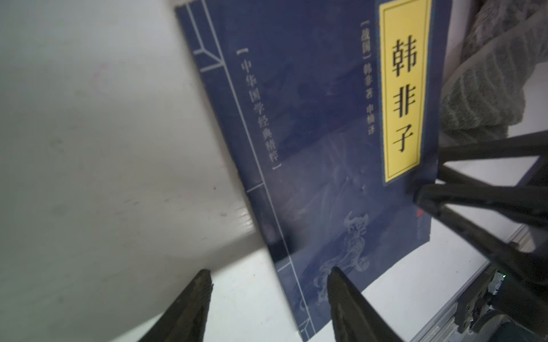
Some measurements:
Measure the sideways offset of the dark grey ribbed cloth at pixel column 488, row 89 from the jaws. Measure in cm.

Right by 17.1 cm

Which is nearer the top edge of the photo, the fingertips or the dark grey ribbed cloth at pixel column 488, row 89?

The dark grey ribbed cloth at pixel column 488, row 89

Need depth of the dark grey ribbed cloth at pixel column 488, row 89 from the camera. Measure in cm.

15.0 cm

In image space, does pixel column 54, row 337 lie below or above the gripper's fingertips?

Below

